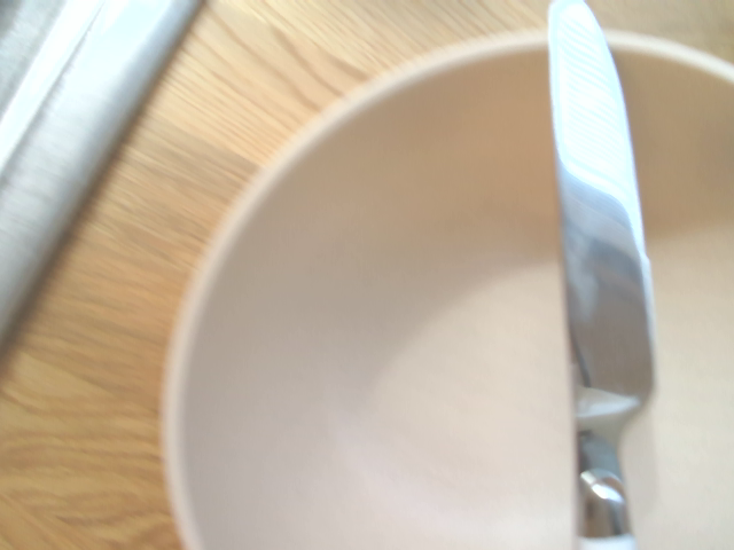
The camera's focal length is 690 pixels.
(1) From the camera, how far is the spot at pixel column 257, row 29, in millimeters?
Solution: 294mm
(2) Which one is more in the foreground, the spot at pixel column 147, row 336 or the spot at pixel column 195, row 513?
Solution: the spot at pixel column 195, row 513
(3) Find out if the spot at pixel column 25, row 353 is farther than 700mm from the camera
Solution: no
